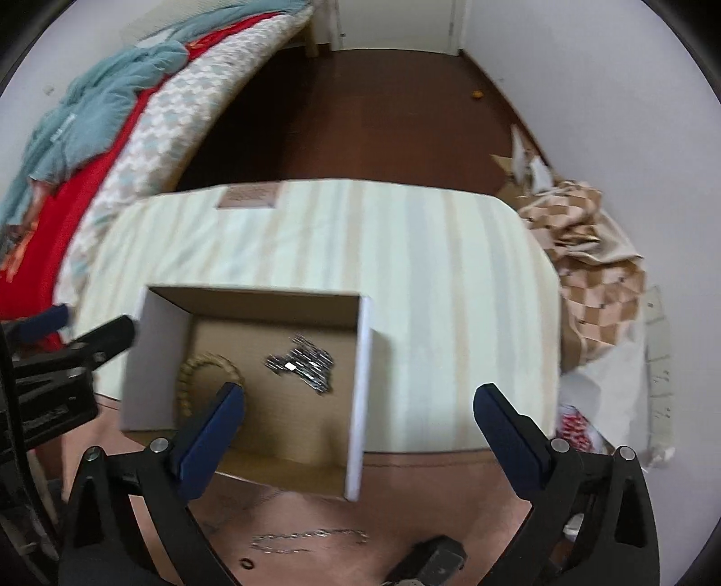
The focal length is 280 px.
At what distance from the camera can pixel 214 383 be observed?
215 mm

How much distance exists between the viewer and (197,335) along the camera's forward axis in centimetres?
23.0

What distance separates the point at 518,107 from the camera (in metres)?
0.902

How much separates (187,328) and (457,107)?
4.719 ft

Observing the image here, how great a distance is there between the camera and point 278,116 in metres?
1.048

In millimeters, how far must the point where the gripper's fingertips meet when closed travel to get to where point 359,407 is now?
20

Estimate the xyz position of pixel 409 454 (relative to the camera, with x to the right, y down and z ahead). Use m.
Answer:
(0.040, 0.115, 0.193)

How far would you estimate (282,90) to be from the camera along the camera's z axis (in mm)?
1153

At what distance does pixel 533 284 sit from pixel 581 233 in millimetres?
406

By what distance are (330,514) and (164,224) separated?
0.370 m

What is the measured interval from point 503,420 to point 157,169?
0.577 m

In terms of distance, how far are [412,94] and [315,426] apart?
148.3cm

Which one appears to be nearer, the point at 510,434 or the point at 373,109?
the point at 510,434

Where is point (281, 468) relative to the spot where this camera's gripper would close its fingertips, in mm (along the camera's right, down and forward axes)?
(-55, 78, 38)

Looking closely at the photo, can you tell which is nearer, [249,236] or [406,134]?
[249,236]

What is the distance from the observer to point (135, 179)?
331 mm

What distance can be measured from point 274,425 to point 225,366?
0.065 metres

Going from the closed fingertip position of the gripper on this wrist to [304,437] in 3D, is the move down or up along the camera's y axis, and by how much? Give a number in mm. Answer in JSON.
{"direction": "down", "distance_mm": 67}

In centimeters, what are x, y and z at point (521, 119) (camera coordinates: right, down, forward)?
(76.1, -87.4, 91.0)

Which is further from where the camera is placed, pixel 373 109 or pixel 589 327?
pixel 373 109

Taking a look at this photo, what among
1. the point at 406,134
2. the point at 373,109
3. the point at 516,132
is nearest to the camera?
the point at 516,132

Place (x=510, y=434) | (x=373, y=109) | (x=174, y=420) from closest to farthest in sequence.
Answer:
1. (x=510, y=434)
2. (x=174, y=420)
3. (x=373, y=109)

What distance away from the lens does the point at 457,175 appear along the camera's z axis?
87.3 cm

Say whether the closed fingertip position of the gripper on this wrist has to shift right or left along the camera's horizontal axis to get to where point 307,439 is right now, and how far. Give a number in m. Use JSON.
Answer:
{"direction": "left", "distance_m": 0.041}

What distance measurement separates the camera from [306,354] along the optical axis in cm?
22.1

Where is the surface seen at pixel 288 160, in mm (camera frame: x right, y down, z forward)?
(-264, -550, 924)

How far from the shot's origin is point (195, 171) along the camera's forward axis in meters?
0.938
